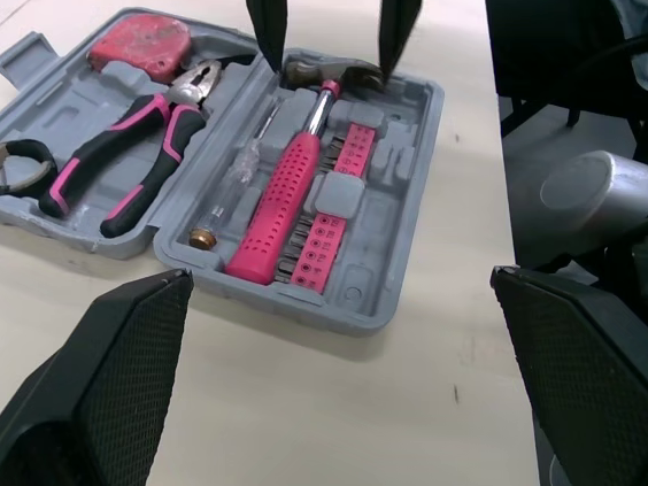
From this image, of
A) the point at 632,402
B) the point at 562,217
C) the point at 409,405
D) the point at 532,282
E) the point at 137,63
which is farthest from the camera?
the point at 562,217

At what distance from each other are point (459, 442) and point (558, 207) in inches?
10.35

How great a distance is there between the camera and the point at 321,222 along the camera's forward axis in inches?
9.25

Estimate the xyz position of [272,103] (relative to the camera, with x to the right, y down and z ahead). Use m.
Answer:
(-0.034, -0.091, 0.296)

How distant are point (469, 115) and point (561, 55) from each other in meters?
0.69

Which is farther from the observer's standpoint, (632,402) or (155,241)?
(155,241)

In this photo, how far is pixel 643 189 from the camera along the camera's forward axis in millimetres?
350

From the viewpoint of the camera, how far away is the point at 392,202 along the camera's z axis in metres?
0.26

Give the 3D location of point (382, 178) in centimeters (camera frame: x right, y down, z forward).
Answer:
(3.3, -3.7, 26.6)

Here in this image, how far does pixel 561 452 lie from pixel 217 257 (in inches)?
6.57

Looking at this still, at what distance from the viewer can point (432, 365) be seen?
0.695ft

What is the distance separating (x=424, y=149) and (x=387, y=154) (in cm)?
2.3

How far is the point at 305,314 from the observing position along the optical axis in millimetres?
205

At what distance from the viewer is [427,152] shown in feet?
0.90

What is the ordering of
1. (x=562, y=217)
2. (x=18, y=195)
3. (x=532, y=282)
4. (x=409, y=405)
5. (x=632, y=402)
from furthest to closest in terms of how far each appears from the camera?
(x=562, y=217)
(x=18, y=195)
(x=409, y=405)
(x=532, y=282)
(x=632, y=402)

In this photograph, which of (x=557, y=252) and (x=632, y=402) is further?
(x=557, y=252)

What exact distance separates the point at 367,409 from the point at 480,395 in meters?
0.05

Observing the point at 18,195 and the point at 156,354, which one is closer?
the point at 156,354

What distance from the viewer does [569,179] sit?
1.268ft

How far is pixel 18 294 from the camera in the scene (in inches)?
8.35

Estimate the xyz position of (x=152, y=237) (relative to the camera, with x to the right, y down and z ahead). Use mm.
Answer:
(-89, -3, 231)

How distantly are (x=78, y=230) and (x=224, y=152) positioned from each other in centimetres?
8.8

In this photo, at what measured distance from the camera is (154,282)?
0.09 m
